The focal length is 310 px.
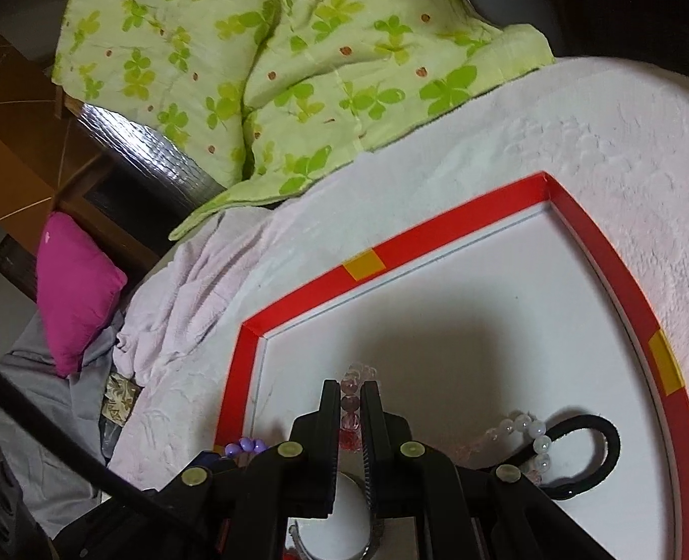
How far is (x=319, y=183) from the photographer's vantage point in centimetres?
44.5

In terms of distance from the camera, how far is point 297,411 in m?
0.20

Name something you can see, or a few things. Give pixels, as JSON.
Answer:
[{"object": "pink bracelet", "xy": [351, 406]}]

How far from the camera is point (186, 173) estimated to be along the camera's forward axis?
80.3cm

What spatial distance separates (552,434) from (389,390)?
0.302ft

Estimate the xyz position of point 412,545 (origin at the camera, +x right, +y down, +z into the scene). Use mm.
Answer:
(32, 120, 101)

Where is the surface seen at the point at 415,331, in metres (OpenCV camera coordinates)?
(0.042, 0.030, 0.178)

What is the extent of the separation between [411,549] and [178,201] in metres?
1.02

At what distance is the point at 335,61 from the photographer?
0.47 m

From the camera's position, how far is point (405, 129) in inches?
14.81

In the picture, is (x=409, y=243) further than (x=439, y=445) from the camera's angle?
Yes

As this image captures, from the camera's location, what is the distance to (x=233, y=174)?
0.69m

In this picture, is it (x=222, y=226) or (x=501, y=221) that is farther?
(x=222, y=226)

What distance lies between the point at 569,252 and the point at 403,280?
0.361 feet

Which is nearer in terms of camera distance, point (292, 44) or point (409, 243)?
point (409, 243)

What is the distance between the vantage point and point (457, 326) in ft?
0.53

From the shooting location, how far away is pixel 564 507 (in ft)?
0.24

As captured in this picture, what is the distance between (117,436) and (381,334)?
68.4cm
